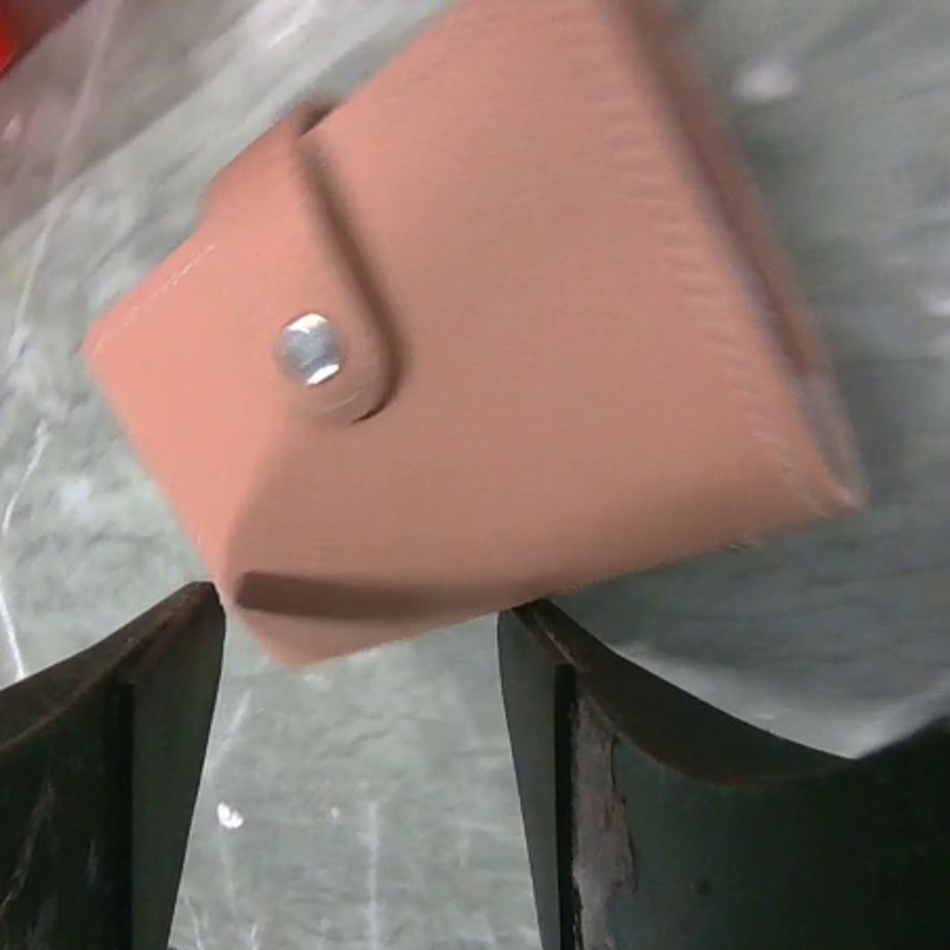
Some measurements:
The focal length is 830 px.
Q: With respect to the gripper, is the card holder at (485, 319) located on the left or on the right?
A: Right.
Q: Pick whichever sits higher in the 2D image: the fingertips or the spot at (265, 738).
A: The fingertips.
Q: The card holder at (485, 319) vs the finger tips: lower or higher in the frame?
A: Higher.
